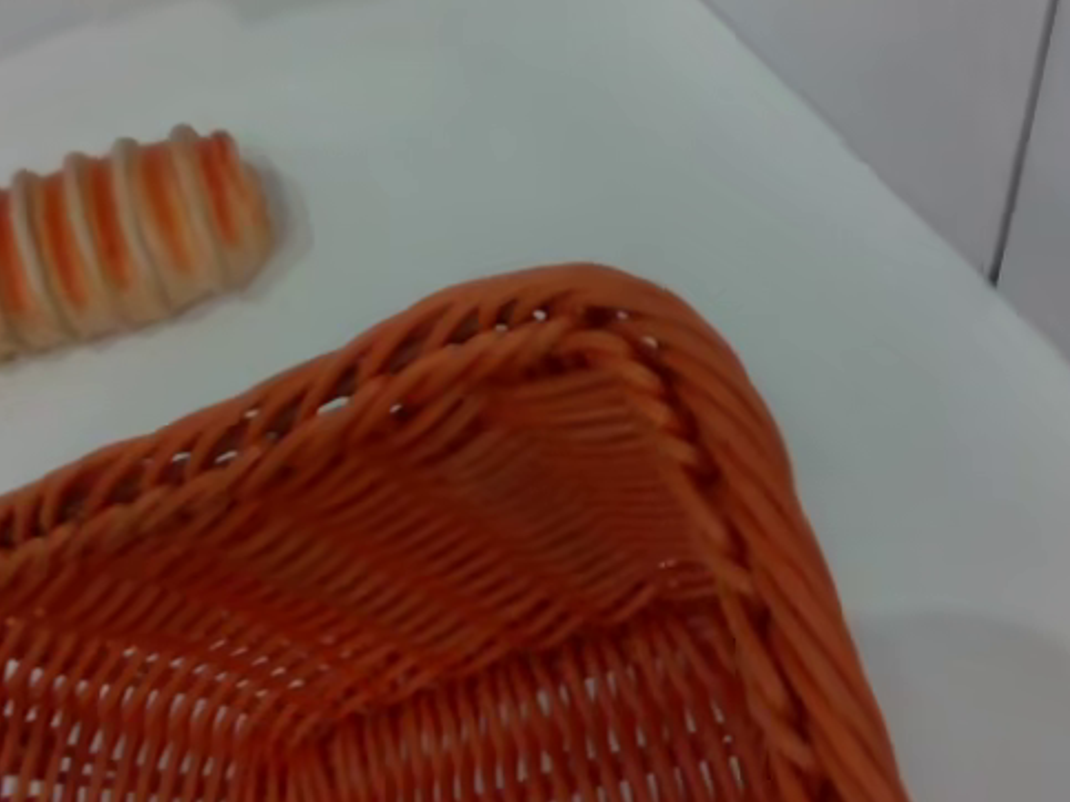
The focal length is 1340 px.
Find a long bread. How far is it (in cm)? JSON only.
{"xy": [47, 253], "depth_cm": 41.6}
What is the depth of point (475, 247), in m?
0.45
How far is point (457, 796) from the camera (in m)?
0.33
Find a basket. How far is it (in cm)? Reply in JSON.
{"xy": [391, 679], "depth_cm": 34.3}
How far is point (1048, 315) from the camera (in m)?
0.39
